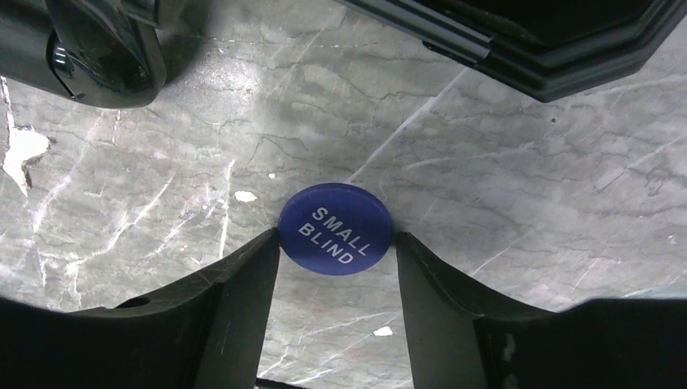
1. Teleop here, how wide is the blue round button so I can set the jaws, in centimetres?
4.8 centimetres
